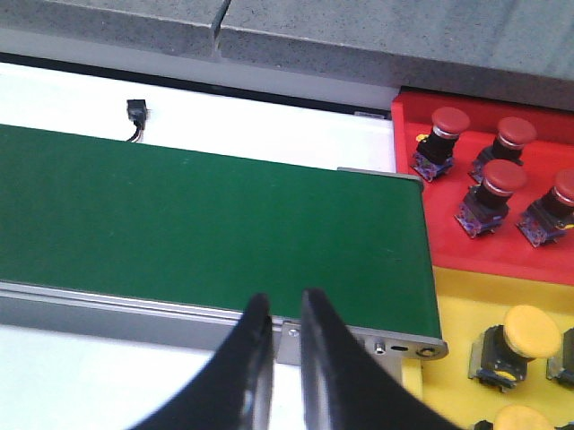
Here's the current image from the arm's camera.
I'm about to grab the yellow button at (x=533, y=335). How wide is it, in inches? That'd be about 1.5 inches.
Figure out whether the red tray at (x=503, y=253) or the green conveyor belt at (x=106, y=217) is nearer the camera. It's the green conveyor belt.
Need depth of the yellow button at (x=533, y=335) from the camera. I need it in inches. That's 11.7 inches.
